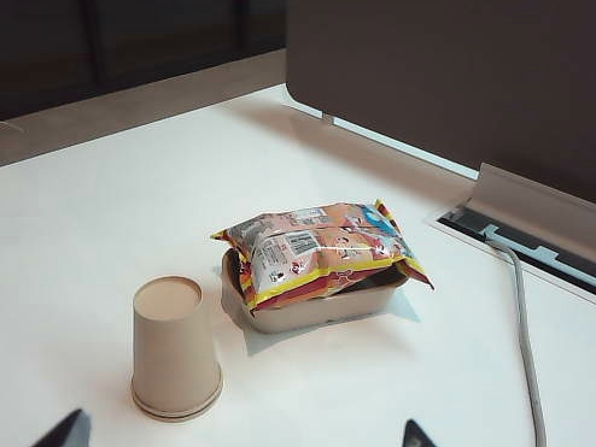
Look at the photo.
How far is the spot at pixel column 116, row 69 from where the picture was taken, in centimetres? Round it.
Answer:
Roughly 312 cm.
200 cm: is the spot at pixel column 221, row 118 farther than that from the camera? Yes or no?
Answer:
No
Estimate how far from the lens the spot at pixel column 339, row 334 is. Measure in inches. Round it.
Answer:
I'd say 21 in.
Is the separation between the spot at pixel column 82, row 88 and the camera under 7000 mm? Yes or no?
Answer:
Yes
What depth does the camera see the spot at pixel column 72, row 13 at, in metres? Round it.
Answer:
Somewhere near 2.81 m.
